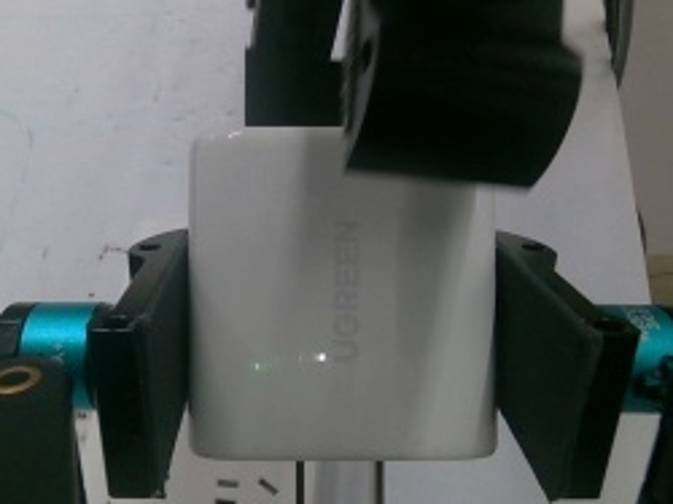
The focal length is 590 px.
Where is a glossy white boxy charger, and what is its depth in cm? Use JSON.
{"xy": [343, 257], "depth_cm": 9.3}
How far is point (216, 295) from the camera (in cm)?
9.4
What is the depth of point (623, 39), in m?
0.300
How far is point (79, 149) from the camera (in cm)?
31.0
